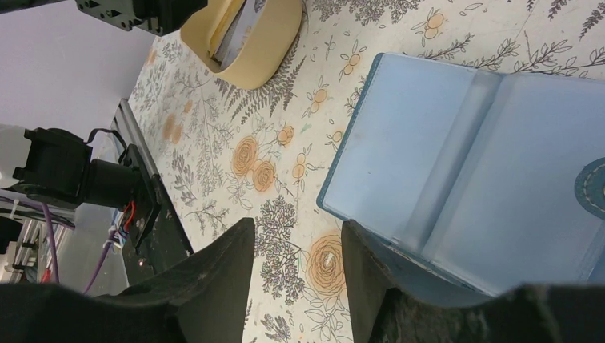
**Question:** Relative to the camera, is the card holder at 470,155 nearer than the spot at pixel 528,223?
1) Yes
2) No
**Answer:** 2

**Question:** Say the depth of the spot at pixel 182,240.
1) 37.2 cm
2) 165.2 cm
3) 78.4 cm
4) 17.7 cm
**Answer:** 1

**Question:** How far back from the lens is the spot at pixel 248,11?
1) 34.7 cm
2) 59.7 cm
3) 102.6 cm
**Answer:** 1

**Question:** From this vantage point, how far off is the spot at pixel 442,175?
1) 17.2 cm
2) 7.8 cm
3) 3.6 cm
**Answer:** 1

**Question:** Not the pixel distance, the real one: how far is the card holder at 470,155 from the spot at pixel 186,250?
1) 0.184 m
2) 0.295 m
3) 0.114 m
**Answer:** 2

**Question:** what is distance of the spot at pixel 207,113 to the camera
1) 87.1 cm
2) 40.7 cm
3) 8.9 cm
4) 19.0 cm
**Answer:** 2

